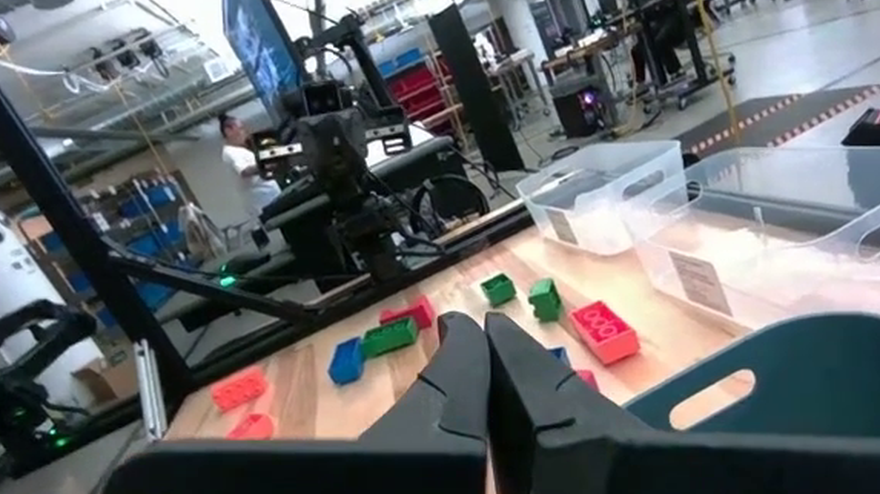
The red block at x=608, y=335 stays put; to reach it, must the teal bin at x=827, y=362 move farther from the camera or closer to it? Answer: farther
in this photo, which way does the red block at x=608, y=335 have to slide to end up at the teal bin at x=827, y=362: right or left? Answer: right
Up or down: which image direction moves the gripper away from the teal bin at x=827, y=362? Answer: up
